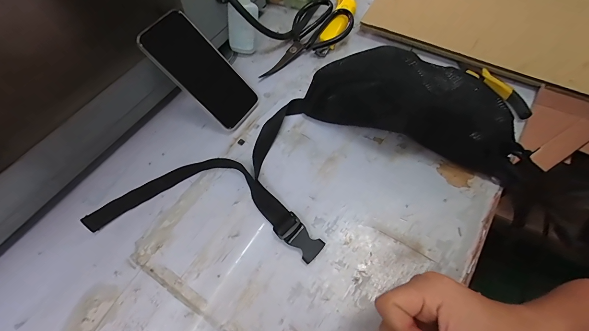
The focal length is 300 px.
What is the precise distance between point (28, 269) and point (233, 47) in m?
0.418

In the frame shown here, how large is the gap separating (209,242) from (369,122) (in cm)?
25.8

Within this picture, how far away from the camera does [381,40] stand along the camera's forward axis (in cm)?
53.4

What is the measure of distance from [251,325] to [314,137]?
24.8cm

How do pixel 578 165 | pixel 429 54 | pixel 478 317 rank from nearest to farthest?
pixel 478 317 → pixel 429 54 → pixel 578 165

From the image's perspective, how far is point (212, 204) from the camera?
0.384 meters

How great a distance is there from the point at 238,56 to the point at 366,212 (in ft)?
1.125

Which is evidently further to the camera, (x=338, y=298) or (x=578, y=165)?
(x=578, y=165)

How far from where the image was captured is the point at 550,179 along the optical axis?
0.954 m

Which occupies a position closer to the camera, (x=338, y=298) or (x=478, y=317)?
(x=478, y=317)

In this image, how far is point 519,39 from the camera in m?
0.735

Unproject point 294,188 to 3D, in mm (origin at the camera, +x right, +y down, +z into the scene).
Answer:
(0, 31, 393)

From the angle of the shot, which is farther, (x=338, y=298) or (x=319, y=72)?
(x=319, y=72)

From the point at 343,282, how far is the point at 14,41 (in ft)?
1.761

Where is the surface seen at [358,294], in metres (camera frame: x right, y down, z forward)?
(0.069, 0.141, 0.327)

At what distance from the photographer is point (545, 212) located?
100.6cm

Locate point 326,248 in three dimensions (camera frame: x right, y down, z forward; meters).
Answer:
(0.037, 0.097, 0.350)

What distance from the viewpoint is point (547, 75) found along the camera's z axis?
79.0 centimetres

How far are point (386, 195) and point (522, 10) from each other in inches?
23.76

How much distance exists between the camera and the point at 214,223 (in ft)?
1.221

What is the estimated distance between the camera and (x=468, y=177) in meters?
0.389

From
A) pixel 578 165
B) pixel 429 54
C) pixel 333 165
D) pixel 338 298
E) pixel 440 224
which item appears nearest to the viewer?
pixel 338 298

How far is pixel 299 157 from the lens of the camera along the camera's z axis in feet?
1.367
